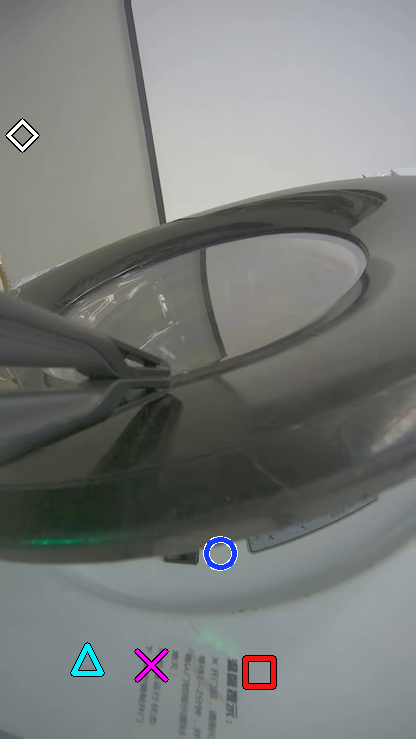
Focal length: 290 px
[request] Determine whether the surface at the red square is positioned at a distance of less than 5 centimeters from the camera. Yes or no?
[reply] no
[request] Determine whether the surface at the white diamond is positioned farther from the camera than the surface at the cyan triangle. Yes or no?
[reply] yes
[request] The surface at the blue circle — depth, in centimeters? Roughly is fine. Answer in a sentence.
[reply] The surface at the blue circle sits 14 centimeters from the camera.
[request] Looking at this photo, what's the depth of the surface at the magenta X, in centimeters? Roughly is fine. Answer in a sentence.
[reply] The estimated depth of the surface at the magenta X from the camera is 11 centimeters.
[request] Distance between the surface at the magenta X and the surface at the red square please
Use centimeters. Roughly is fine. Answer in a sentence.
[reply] The estimated distance from the surface at the red square to the surface at the magenta X is 4 centimeters.
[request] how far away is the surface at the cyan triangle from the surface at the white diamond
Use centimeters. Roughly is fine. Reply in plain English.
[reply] Straight-line distance, the surface at the white diamond to the surface at the cyan triangle: 92 centimeters.
